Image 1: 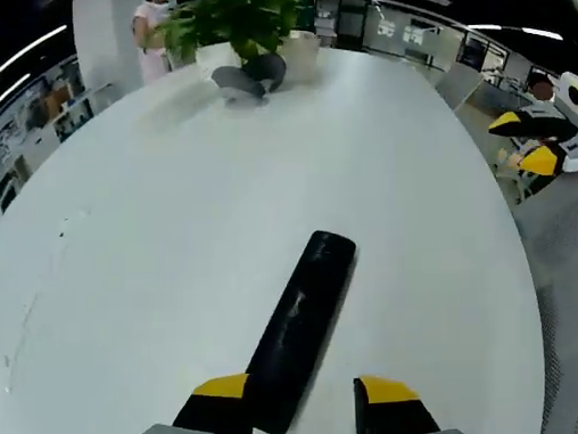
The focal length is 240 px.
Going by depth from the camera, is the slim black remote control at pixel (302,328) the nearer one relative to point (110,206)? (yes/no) yes
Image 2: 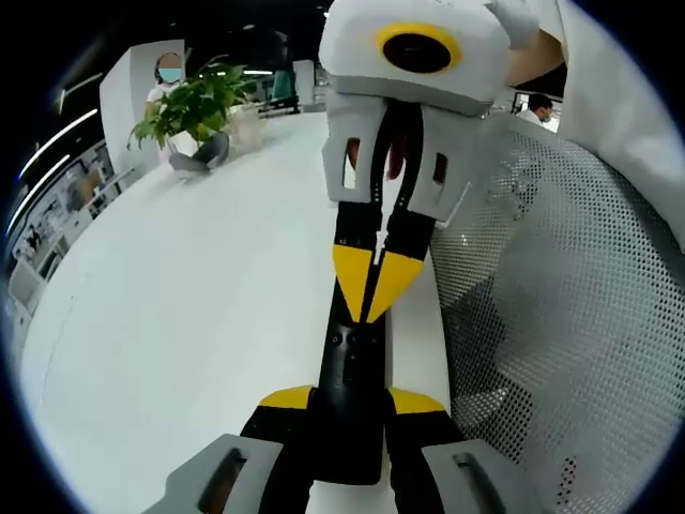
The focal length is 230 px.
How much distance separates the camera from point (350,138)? 9.8 cm
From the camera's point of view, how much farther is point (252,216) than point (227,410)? 15.3 cm
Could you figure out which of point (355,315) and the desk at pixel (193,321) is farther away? the desk at pixel (193,321)
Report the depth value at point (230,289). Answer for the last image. 18.2 cm
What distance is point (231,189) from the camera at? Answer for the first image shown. 25.7 cm
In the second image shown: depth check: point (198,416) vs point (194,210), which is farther point (194,210)
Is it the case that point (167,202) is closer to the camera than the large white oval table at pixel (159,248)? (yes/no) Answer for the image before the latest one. no
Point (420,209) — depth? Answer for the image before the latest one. 23.8 cm
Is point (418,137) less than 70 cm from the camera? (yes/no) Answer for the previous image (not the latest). yes
